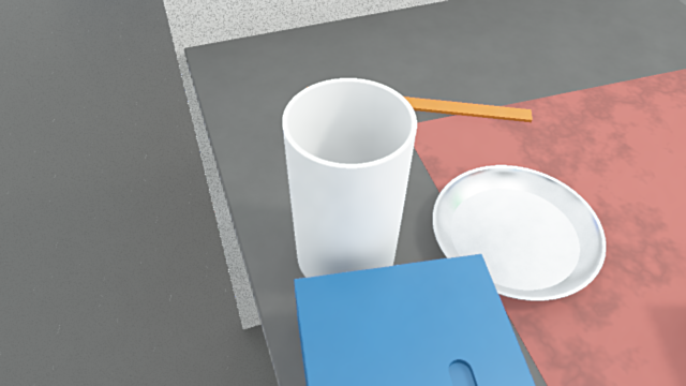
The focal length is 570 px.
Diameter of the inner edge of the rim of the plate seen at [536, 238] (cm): 14.7
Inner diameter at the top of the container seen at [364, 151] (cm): 8.7
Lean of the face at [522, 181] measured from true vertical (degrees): 54
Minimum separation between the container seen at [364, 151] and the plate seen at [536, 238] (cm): 3.5
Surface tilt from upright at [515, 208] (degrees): 90
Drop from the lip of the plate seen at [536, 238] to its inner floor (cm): 1.3
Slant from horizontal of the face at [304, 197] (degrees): 89
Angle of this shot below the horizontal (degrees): 48
